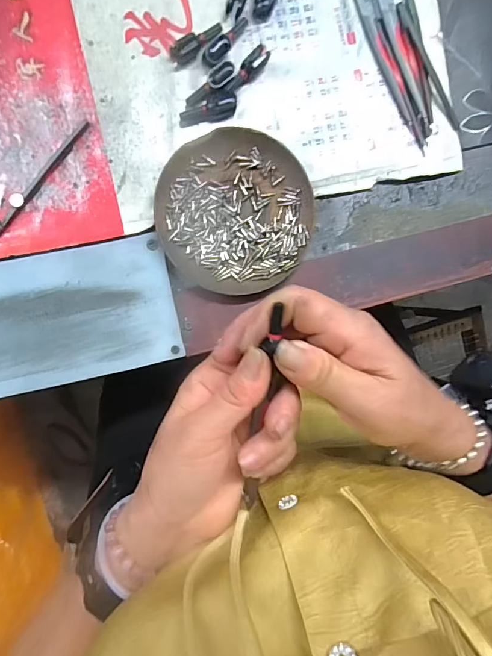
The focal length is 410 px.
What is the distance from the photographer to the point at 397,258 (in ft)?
1.096

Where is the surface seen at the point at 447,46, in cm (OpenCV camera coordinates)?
(16.3, -23.0, 32.8)

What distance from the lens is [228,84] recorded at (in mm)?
294

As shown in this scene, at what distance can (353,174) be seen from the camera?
1.056 ft

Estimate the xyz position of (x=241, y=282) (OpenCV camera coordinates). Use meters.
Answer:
(-0.004, -0.034, 0.306)

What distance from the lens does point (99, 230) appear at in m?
0.295

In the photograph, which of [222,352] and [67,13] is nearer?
[222,352]

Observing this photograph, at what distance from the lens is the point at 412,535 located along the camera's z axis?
0.208 meters

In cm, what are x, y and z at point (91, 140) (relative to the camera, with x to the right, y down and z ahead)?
(-11.2, -13.6, 29.2)

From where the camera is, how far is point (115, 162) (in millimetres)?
294

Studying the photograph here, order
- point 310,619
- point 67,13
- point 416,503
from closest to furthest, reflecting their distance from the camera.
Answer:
point 310,619, point 416,503, point 67,13

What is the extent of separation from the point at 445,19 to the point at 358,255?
0.666 ft

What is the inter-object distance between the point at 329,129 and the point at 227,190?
0.096m

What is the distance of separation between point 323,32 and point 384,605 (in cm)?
37.4

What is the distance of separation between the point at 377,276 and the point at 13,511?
1.962 ft

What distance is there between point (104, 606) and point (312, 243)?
0.908 feet

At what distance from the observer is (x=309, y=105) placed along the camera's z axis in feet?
1.024

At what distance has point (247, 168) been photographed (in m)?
0.302

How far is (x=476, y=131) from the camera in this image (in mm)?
335

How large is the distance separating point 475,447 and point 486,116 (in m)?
0.265

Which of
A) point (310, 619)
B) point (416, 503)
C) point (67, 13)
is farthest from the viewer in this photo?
point (67, 13)

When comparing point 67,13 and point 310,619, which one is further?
point 67,13
